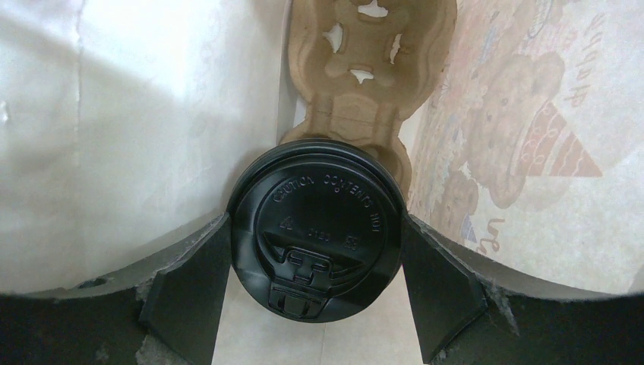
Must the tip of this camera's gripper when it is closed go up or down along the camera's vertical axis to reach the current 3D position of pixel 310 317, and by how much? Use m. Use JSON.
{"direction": "down", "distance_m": 0.046}

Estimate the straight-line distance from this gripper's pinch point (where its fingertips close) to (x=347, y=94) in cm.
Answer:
6.6

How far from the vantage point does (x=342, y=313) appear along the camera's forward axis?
0.153 metres

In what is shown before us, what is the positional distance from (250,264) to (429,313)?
0.078 meters

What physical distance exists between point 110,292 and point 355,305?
112 millimetres

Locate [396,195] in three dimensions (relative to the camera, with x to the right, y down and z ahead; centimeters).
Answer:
(3.3, 0.5, 14.2)

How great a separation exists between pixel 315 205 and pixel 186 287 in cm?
6.5

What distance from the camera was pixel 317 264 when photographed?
0.487ft

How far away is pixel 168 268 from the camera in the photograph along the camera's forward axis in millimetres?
86

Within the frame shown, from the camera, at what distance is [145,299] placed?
7.2cm

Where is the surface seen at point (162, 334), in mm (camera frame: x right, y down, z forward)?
(-38, 37, 80)

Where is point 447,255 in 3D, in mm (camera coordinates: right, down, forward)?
(37, 21, 94)

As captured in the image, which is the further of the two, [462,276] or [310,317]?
[310,317]

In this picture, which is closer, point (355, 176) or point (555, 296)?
point (555, 296)

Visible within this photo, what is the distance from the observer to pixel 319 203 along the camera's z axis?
0.144 m

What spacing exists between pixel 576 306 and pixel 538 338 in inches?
0.52

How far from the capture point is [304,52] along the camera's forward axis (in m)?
0.161

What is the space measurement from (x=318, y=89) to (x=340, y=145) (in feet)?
0.138

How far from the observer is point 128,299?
6.6cm

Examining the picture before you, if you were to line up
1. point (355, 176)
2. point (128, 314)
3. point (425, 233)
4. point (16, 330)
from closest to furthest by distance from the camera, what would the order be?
point (16, 330), point (128, 314), point (425, 233), point (355, 176)

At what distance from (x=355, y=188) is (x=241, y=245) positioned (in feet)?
0.183

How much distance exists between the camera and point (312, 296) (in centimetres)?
15.1

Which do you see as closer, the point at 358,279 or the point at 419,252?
the point at 419,252

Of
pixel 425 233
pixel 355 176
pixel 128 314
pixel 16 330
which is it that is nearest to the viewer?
pixel 16 330

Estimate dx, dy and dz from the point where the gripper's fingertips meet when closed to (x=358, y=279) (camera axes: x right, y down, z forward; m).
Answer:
(0.019, 0.027, 0.001)

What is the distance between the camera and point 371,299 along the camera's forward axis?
152 millimetres

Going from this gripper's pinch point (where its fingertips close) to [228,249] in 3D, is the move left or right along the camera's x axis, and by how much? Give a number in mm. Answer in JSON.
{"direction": "left", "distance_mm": 36}
